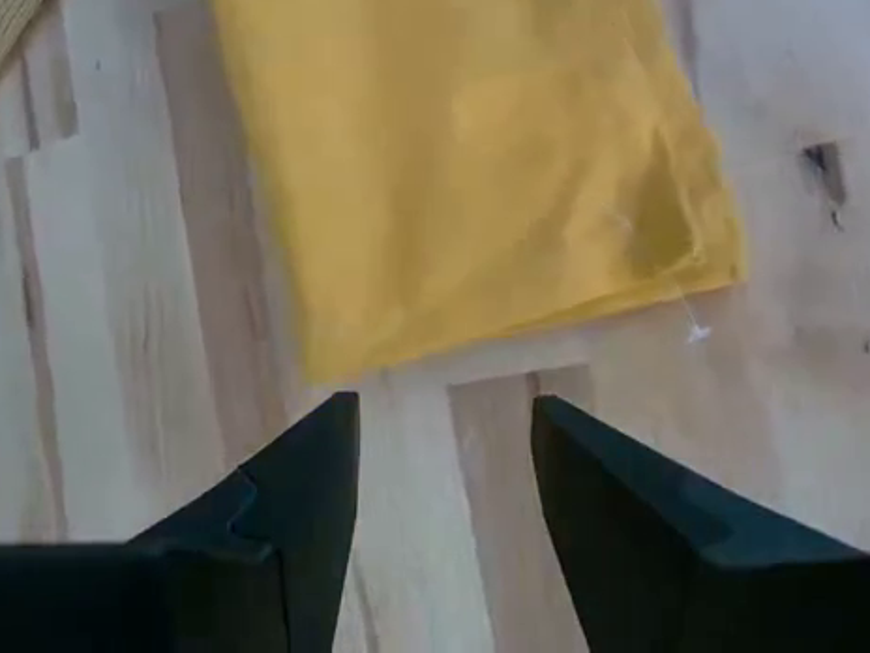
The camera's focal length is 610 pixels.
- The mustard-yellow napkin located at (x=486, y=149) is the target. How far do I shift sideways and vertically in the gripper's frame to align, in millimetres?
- Aligning the claw with the mustard-yellow napkin located at (x=486, y=149) in the gripper frame takes 18 mm right and 39 mm up.
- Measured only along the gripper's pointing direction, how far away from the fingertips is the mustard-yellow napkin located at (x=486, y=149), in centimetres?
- The mustard-yellow napkin located at (x=486, y=149) is 9.1 cm ahead.
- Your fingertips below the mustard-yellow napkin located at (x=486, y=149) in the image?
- Yes.
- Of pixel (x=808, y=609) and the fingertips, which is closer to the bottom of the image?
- Pixel (x=808, y=609) is nearer the bottom of the image than the fingertips.
